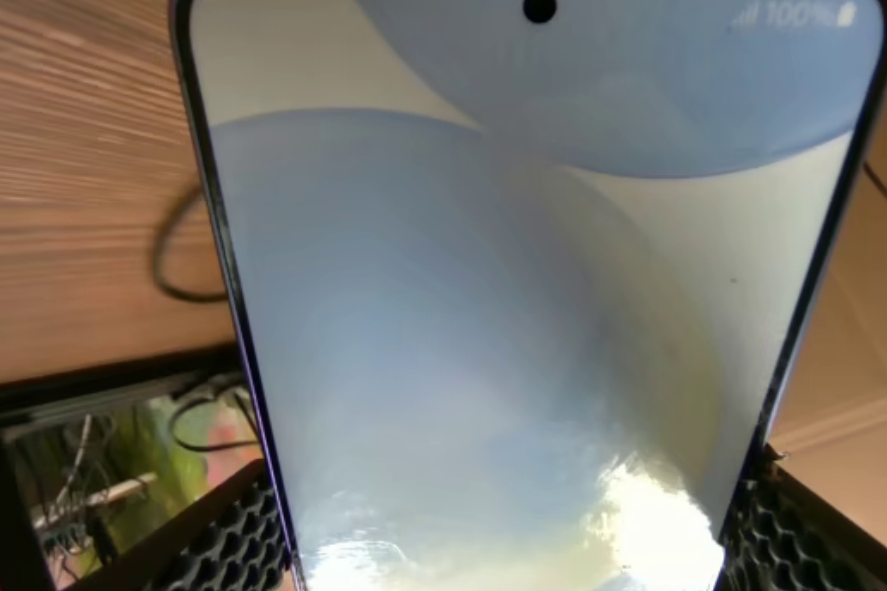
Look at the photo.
Straight-line range from the fingertips to the phone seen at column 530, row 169: 0.058 m.
